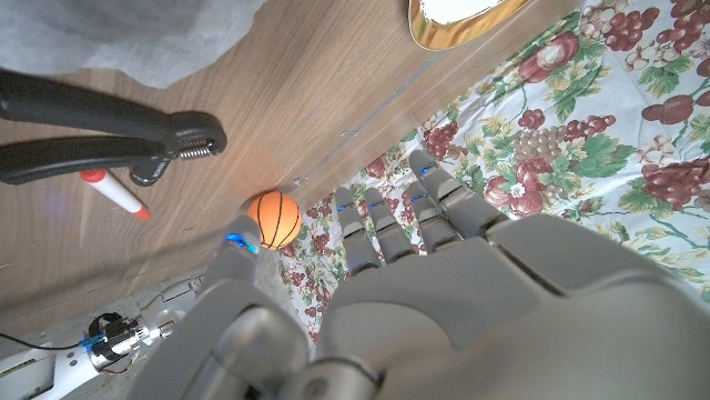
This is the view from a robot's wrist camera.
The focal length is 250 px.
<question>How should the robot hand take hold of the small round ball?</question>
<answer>It should close its fingers gently around opposite sides of the ball so that it does not roll away.</answer>
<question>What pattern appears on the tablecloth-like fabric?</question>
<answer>Fruit, flowers and leaves</answer>
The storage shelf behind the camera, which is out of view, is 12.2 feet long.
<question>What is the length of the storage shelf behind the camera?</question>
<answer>The storage shelf is 12.2 feet long.</answer>
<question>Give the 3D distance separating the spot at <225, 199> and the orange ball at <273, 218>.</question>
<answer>approx. 9.1 cm</answer>
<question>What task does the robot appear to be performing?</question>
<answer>The robot appears to be reaching for or handling the small ball near its thumb.</answer>
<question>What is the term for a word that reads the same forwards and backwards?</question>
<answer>A palindrome</answer>
